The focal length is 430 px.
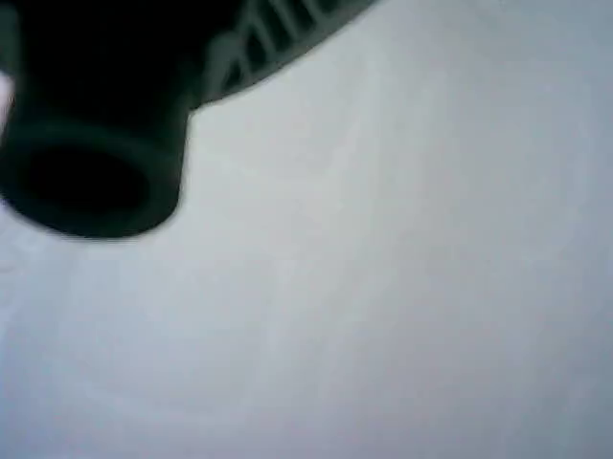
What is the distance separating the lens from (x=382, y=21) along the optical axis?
9.89 inches

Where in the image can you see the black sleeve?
(91, 167)
